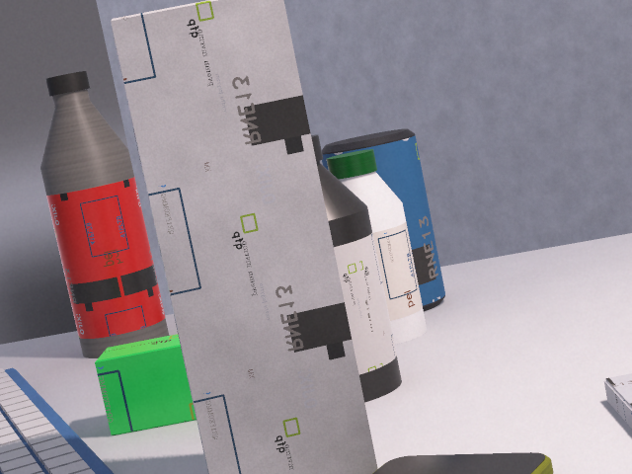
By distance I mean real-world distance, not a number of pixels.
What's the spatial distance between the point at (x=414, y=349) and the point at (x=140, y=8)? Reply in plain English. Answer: A straight line from the point at (x=414, y=349) to the point at (x=140, y=8) would be 523.1 cm long.
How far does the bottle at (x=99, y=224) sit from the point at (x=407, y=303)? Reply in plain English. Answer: The point at (x=407, y=303) and the bottle at (x=99, y=224) are 25.6 cm apart.
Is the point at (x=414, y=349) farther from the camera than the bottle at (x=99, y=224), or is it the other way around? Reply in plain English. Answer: Between the bottle at (x=99, y=224) and the point at (x=414, y=349), the one that lies farther from the camera is the bottle at (x=99, y=224).
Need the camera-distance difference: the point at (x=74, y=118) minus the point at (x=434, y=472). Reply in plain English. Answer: The extra depth of the point at (x=74, y=118) over the point at (x=434, y=472) is 42.3 cm.
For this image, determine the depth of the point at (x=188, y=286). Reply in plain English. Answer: The distance between the camera and the point at (x=188, y=286) comes out to 51.7 cm.
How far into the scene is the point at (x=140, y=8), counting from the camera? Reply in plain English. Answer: Looking through the camera, the point at (x=140, y=8) is about 581.8 cm away.
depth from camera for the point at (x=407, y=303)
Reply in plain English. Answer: In this image, the depth of the point at (x=407, y=303) is roughly 79.8 cm.
